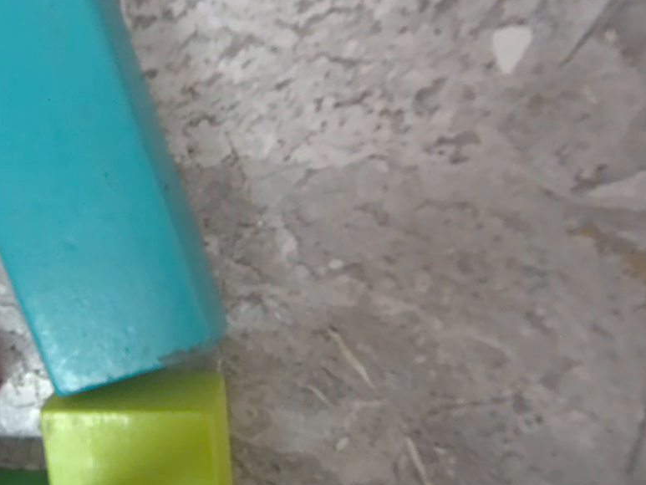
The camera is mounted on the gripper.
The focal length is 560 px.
What depth would a depth sensor at the camera report for point (x=230, y=470), in millimeters? Reply in plain English.
About 94 mm from the camera.
Which is at less depth: point (x=333, y=343) or point (x=156, y=227)? Reply in plain English.
Point (x=156, y=227) is nearer the lens.
Can you tell how far point (x=360, y=242) is from the camera, in millimeters? Reply in plain English.
97 mm or so.
Give me the depth of point (x=123, y=381). Use millimeters. Reply in plain English.
88 mm from the camera.
Range to point (x=433, y=236), in millimeters? Reply in plain English.
Point (x=433, y=236) sits about 97 mm away.
Could you estimate how far point (x=559, y=421) is from the camera, in millimeters? Reply in plain English.
It's roughly 104 mm from the lens.
